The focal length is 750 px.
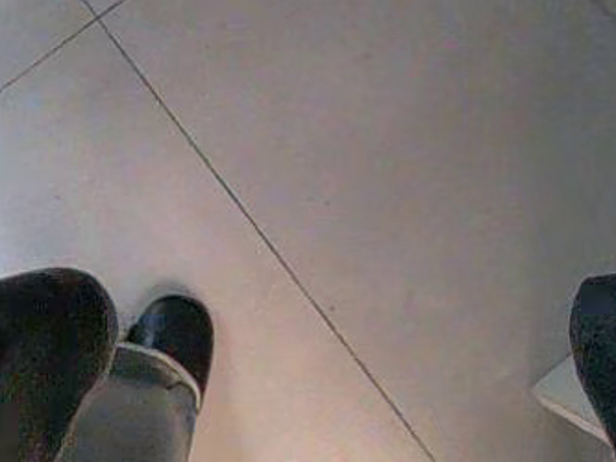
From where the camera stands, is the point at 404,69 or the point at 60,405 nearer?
the point at 60,405

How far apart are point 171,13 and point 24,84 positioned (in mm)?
143

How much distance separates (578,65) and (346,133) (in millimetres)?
225

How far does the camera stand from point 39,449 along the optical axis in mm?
80

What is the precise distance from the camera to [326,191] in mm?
665

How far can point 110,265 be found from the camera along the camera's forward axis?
0.648 meters

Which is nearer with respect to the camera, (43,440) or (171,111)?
(43,440)

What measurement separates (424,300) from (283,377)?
142mm

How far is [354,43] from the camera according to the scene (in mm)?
672

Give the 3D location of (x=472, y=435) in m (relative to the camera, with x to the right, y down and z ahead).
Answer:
(0.146, 0.181, 0.672)

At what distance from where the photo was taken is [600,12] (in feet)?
2.282

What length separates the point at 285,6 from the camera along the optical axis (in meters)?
0.668

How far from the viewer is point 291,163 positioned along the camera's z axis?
663mm

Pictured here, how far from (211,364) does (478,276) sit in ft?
0.816

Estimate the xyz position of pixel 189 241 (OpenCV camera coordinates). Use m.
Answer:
(-0.104, 0.009, 0.654)

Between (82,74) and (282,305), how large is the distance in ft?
0.883

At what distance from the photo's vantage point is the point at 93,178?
64.9 centimetres

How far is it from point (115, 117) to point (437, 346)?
0.349 m

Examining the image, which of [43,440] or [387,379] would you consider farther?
[387,379]

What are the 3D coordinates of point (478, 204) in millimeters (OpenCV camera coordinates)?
(152, -24, 677)

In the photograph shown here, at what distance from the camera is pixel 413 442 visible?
0.667m
